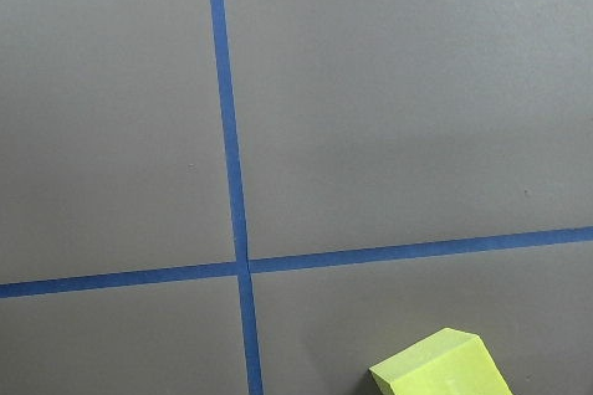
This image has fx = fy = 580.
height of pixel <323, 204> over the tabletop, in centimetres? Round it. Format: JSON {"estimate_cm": 0}
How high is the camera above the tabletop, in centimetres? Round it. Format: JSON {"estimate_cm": 42}
